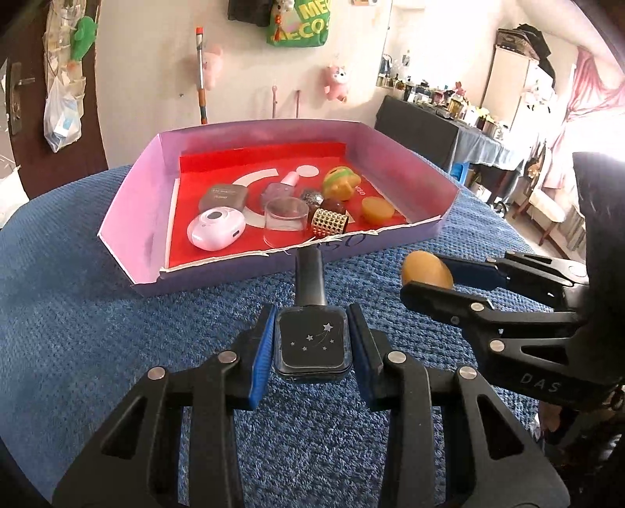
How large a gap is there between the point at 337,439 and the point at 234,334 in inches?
3.74

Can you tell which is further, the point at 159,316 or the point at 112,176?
the point at 112,176

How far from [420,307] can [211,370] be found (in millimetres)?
111

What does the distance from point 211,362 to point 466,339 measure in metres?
0.109

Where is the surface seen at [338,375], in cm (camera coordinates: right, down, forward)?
(1.2, 5.3, 9.2)

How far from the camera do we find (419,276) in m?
0.136

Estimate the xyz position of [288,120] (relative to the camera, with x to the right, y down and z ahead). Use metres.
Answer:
(-0.031, -0.185, 0.309)

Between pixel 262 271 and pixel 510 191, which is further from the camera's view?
pixel 510 191

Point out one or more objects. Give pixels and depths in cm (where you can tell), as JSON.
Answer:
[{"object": "clear cup", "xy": [285, 221]}, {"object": "white case", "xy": [216, 229], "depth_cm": 18.7}, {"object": "dark side table", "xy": [426, 133], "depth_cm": 113.4}, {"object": "dark nail polish bottle", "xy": [311, 344], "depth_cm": 9.9}, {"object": "grey case", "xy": [224, 196], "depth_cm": 23.3}, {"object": "lilac tray", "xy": [129, 207], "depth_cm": 15.9}]

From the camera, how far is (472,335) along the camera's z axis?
0.087 meters

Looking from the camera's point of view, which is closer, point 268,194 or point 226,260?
point 226,260

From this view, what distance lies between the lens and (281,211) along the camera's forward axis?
23.8 centimetres

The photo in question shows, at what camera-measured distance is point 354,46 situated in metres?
1.066

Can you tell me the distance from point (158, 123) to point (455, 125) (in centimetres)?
158.5

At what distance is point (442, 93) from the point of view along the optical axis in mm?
1286

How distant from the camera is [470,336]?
8.8 cm

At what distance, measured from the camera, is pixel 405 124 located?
1256mm

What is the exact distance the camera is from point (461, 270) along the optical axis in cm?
14.0
